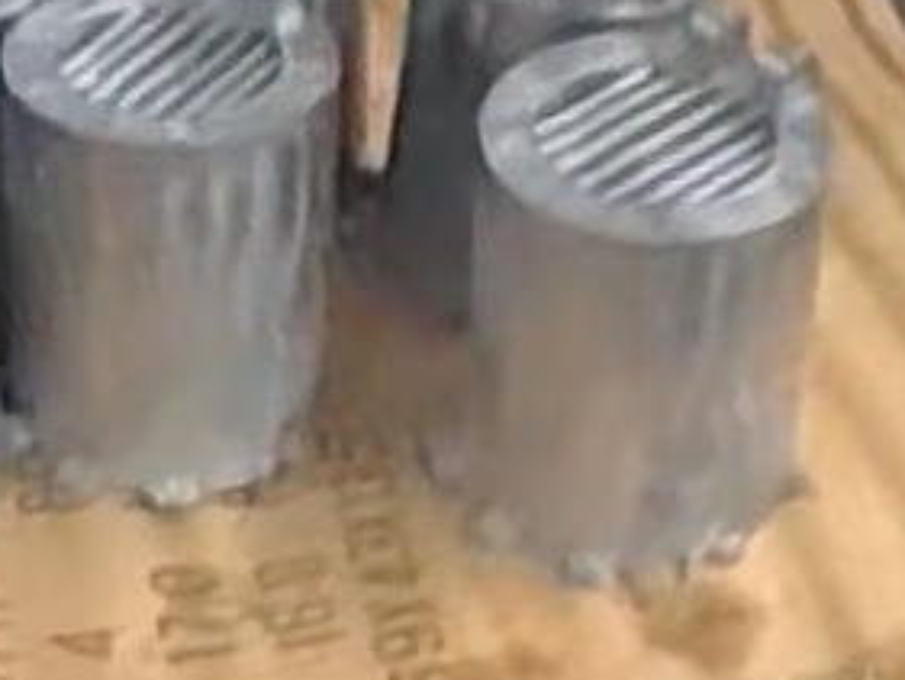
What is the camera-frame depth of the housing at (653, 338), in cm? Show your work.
Opposite edges: (660, 28), (600, 582)
Real span across the line of sight: about 14.8 cm
Apparent span = sqrt((660 - 600)^2 + (582 - 28)^2) = 557 px
Focal length: about 2480 px
Depth = focal length * real span / apparent span = 2480 * 14.8 / 557 = 65.9 cm
